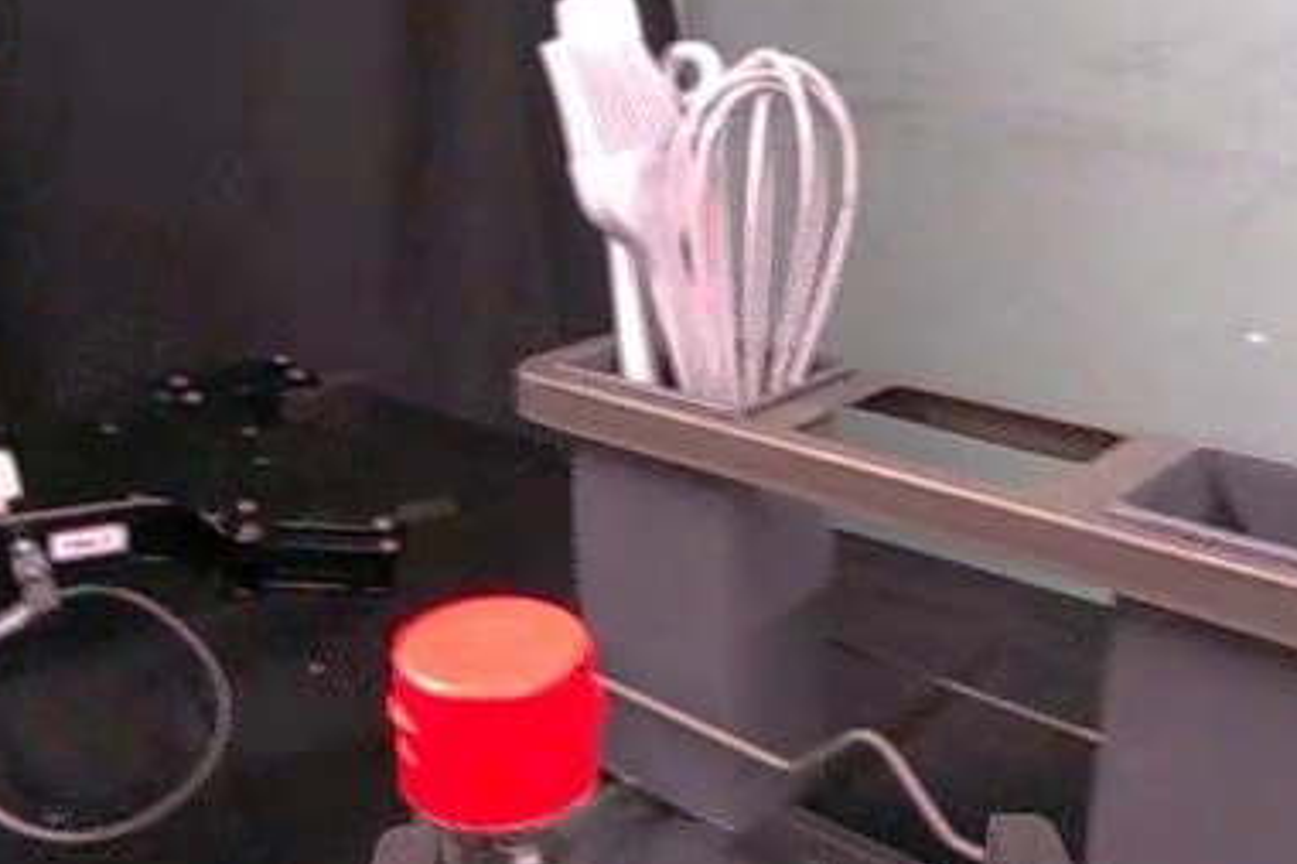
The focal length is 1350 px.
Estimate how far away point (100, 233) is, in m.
0.841
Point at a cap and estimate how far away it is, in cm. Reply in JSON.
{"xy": [493, 674], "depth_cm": 18.7}
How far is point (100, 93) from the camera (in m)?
0.818
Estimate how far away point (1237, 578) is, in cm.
23.8
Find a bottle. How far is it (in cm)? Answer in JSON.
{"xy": [500, 787], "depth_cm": 18.6}
